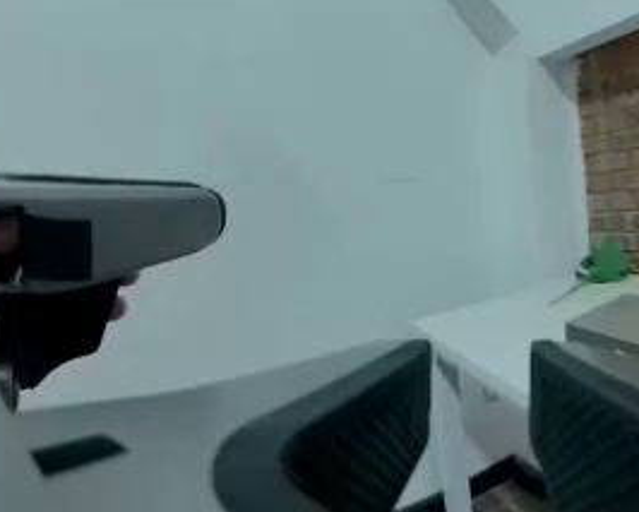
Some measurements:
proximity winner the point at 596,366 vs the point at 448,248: The point at 596,366
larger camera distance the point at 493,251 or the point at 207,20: The point at 493,251
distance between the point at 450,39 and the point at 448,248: 62.4 centimetres
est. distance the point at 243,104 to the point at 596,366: 88.7 centimetres
